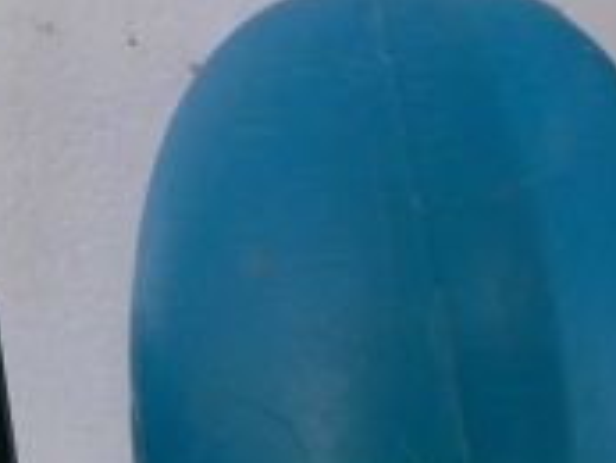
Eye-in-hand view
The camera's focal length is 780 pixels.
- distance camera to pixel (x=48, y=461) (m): 0.237
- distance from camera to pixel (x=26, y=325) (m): 0.227
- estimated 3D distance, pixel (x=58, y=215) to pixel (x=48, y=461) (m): 0.080
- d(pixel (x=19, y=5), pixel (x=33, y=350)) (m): 0.097
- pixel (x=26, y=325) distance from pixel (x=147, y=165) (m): 0.061
